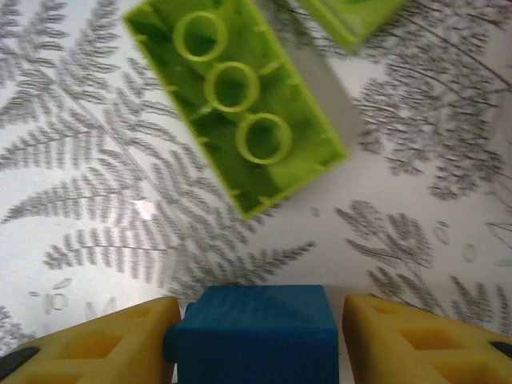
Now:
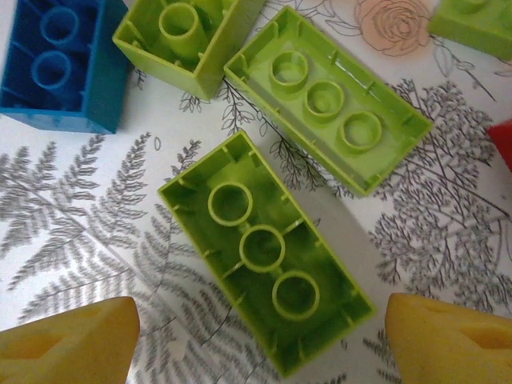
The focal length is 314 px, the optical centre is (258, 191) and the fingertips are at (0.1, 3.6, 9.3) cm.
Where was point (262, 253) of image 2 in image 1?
[236, 99]
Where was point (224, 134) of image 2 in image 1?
out of view
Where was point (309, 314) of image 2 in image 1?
[275, 157]
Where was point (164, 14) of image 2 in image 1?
out of view
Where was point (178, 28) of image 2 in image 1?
out of view
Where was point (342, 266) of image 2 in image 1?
[317, 109]
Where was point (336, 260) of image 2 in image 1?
[312, 103]
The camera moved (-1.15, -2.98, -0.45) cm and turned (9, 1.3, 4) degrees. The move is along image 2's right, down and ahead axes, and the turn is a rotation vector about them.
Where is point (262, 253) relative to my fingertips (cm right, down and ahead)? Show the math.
Match in image 1: (236, 99)
Lens distortion: small
Corrected for the turn = (236, 99) rotated by (-9, -1.3, -4) degrees = (225, 152)
Disparity in y = 152 - 253 = -101 px
Pixels from centre = 152 - 191 = -39 px
Depth = (focal length × move down - pixels from centre × move ahead) / disparity = (314 × (-2.98) - (-39) × (-0.45)) / (-101) = (-935.72 - 17.55) / (-101) = -953.27 / (-101) = 9.4 cm
Right of the camera = (x - centre x) × depth / focal length = (262 - 258) × 9.4 / 314 = 0.1 cm
Down from the camera = (y - centre y) × depth / focal length = (253 - 191) × 9.4 / 314 = 1.9 cm
Offset = (right, down, depth) - fingertips = (0.1, 1.9, 9.4) - (0.1, 3.6, 9.3) = (0.0, -1.7, 0.1) cm
Would closing now pinch that exact spot? maybe
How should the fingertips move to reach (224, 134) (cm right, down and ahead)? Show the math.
Match in image 1: out of view, so can't triangulate
Depth ≈ 11.7 cm
Right of the camera = (x - centre x) × depth / focal length = (224 - 258) × 11.7 / 314 = -1.3 cm
Down from the camera = (y - centre y) × depth / focal length = (134 - 191) × 11.7 / 314 = -2.1 cm
Offset = (right, down, depth) - fingertips = (-1.3, -2.1, 11.7) - (0.1, 3.6, 9.3) = (-1.4, -5.7, 2.4) cm
Would closing now pinch that exact spot? no
